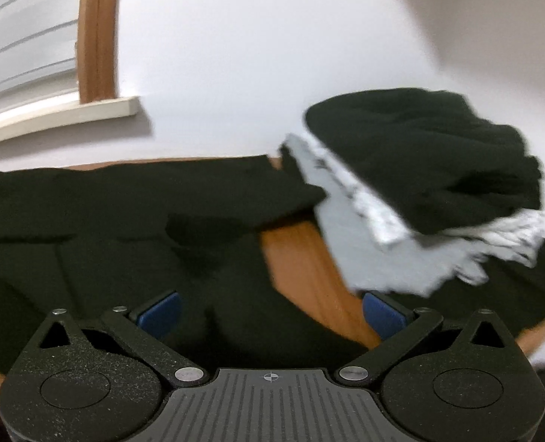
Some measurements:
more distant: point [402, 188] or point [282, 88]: point [282, 88]
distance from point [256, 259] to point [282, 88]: 31.2 cm
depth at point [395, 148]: 21.9 cm
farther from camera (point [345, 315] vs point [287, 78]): point [287, 78]
